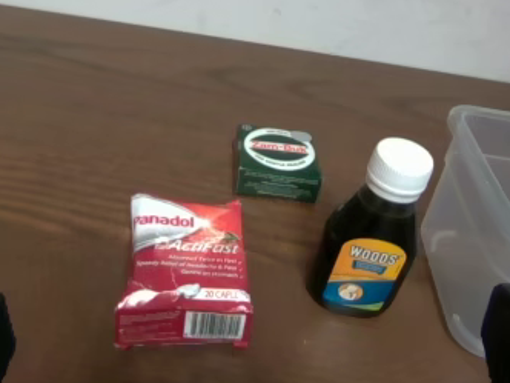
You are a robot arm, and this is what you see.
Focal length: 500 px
(1) If a crop mistakenly cut the white cap at (401,165) out of the photo, which half was kept, left or right?
1) left 2) right
Solution: 1
(2) If the bottle at (366,253) were pushed to the left in the image, would it end up nearer the photo's centre?
1) yes 2) no
Solution: 1
(3) In normalised coordinates running from -1 at the left edge to +1 at the right edge, is the bottle at (366,253)'s horizontal coordinate positive or negative?
1) positive 2) negative
Solution: 1
